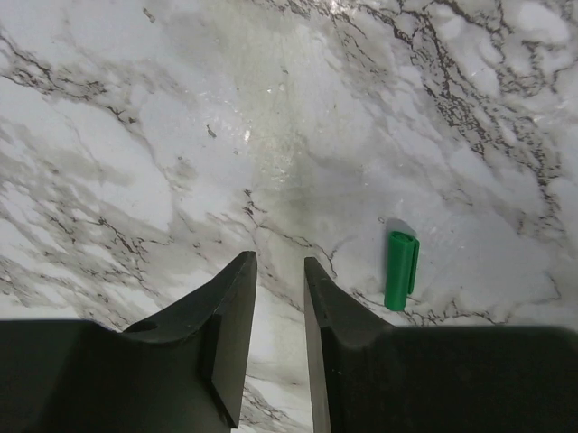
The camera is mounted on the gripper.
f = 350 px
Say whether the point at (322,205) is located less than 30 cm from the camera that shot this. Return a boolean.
True
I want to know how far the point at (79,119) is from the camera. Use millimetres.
177
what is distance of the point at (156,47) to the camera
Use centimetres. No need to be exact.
15
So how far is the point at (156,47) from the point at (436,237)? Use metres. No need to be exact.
0.15
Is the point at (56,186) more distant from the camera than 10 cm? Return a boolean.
True
